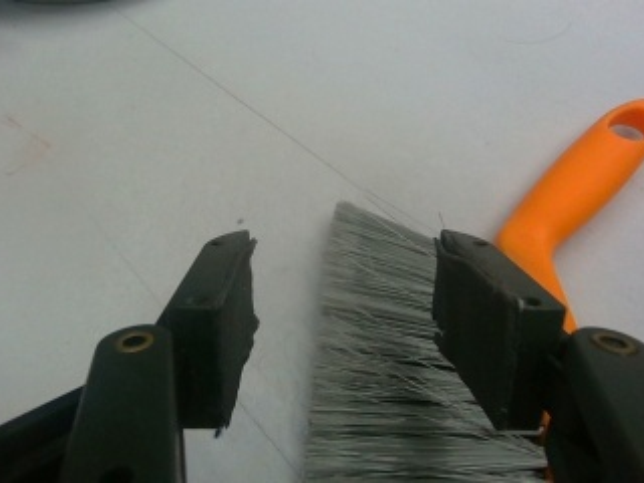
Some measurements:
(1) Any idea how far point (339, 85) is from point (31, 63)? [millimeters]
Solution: 179
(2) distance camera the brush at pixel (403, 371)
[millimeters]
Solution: 144
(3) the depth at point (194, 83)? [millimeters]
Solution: 231
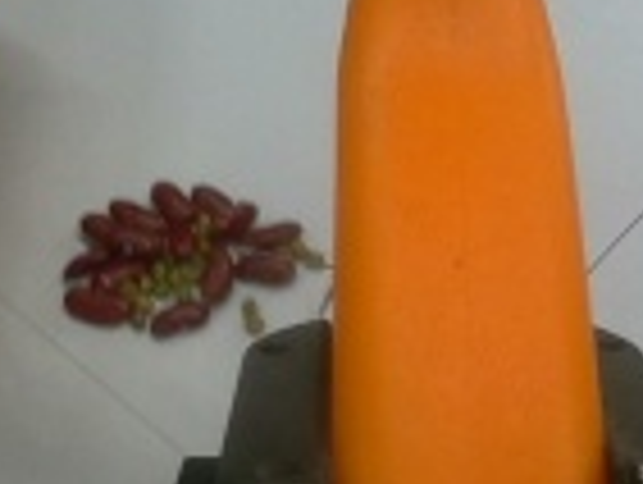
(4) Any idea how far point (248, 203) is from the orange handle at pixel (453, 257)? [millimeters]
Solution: 176
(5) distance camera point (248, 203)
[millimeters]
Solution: 266
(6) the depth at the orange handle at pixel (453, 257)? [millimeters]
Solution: 92
